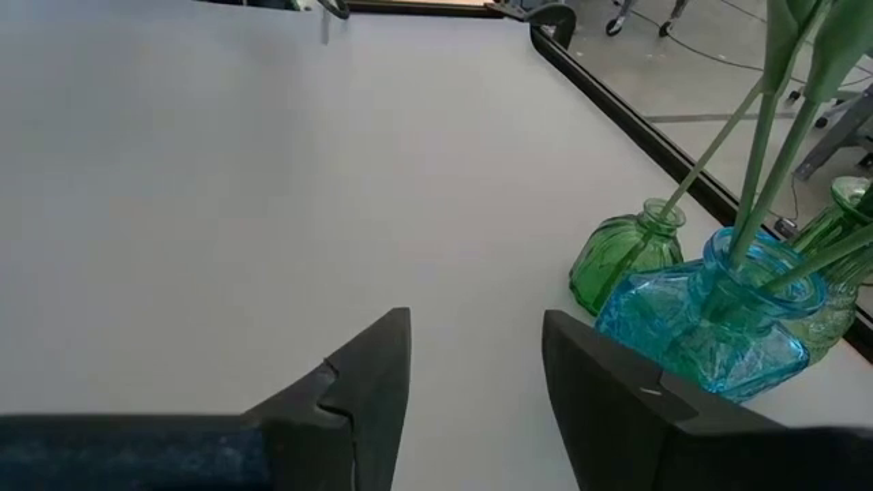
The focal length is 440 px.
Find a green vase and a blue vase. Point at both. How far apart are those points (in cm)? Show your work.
Green vase: pixel (632, 246), depth: about 28.2 cm
Blue vase: pixel (689, 313), depth: about 19.0 cm
Difference across the image: about 3.3 cm
Depth difference = 28.2 - 19.0 = 9.2 cm
Total distance = sqrt(difference across the image^2 + depth difference^2) = sqrt(3.3^2 + 9.2^2) = 9.8 cm
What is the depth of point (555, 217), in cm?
37.9
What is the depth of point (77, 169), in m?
0.319
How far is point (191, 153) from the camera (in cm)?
35.2
